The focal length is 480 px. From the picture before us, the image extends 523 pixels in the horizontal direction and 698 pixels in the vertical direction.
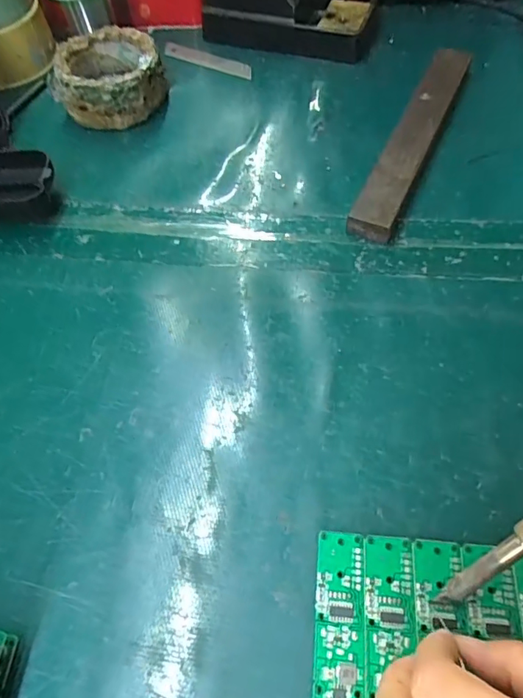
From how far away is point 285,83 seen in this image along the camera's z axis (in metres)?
0.418

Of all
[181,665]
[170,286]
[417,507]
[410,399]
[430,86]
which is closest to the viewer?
[181,665]

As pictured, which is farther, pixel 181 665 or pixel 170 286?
pixel 170 286

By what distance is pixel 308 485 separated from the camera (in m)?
0.250

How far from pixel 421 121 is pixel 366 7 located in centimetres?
14.6

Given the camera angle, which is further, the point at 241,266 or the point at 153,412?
the point at 241,266

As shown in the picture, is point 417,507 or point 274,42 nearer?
point 417,507

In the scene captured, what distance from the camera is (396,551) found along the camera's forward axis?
0.222 m

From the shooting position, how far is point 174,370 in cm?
29.0

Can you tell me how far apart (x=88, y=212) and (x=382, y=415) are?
0.835 feet

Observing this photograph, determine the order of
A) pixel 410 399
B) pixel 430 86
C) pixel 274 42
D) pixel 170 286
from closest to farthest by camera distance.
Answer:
pixel 410 399, pixel 170 286, pixel 430 86, pixel 274 42

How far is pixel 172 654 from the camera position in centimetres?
21.7

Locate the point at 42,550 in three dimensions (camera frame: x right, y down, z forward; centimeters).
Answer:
(-10.9, 10.1, 24.2)

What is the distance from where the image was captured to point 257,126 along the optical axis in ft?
1.280

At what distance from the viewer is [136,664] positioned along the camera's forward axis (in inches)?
8.48

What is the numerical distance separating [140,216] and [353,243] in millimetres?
155

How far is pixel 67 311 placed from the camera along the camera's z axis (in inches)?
12.38

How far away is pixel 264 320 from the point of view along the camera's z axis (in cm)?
30.1

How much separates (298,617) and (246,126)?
34.8cm

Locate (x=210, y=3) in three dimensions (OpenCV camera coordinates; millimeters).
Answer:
(-45, -307, 430)

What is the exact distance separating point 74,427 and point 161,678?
134 mm

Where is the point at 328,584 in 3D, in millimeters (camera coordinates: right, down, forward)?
(30, 106, 217)

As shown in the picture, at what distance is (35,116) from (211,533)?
0.374m
